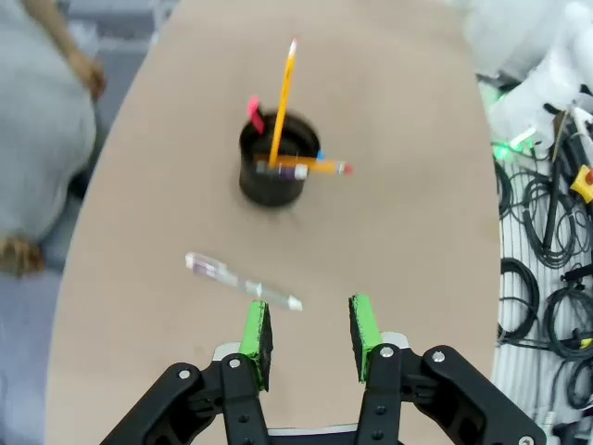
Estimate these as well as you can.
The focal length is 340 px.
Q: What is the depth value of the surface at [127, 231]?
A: Roughly 37.2 cm from the viewpoint.
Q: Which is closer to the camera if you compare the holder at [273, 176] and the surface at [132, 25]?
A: The holder at [273, 176] is closer to the camera.
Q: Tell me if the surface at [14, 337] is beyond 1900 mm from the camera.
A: no
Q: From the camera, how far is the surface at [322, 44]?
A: 50.9 cm.
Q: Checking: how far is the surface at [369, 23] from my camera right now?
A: 54.9 cm or so.
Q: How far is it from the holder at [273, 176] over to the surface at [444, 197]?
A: Around 26.9 cm.
